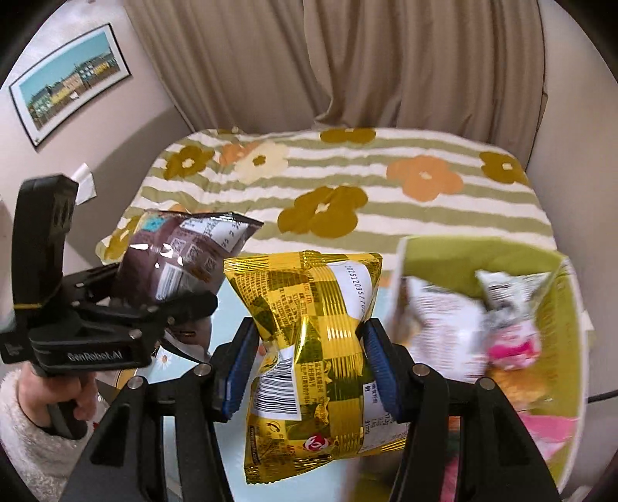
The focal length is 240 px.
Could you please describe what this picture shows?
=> A black gripper holds a shiny yellow packet in a bedroom, while a hand at the left holds another gripper with a dark packet, near a bin of wrapped items and a bed with a striped floral cover.
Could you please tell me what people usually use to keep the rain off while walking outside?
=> An umbrella
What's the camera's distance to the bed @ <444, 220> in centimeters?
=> 64
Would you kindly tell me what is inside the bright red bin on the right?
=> The bin is yellow-green; it holds wrapped packets
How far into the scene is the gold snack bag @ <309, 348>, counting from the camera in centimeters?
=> 9
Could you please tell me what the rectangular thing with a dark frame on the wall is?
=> A framed picture
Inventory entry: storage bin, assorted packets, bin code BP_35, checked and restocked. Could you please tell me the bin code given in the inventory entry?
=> BP_35
